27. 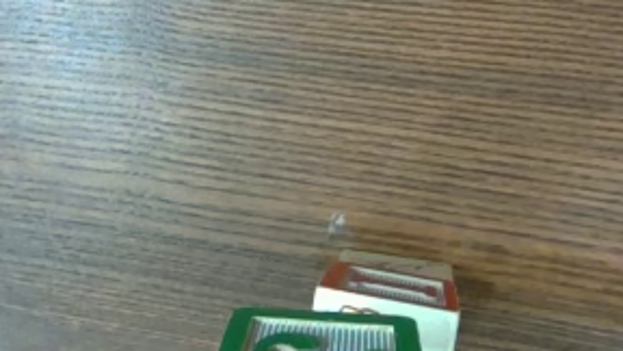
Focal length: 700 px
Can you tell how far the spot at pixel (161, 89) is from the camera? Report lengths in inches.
8.3 in.

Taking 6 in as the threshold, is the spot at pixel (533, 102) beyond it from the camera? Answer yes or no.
Yes.

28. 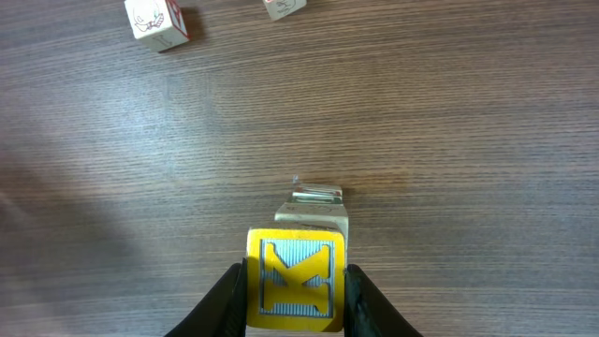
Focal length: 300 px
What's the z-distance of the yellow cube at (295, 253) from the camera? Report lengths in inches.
3.5 in.

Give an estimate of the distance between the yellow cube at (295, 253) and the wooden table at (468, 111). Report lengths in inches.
8.1 in.

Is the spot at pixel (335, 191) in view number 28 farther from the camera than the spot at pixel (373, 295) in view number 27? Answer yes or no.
Yes.

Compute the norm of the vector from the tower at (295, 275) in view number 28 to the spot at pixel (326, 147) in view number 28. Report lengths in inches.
6.4 in.

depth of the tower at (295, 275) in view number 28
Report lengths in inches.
3.5 in.

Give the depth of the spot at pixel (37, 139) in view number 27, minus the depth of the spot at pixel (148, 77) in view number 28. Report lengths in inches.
-1.4 in.

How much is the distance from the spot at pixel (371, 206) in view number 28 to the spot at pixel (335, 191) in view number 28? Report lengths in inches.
1.8 in.

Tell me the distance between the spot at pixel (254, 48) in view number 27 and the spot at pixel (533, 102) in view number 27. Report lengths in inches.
3.2 in.

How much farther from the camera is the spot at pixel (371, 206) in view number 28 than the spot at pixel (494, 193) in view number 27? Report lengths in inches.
1.7 in.

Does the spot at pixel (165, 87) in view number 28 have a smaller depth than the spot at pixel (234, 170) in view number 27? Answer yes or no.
No.

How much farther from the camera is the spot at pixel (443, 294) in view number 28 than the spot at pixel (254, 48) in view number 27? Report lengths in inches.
1.3 in.

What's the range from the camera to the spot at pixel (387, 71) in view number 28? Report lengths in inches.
9.3 in.

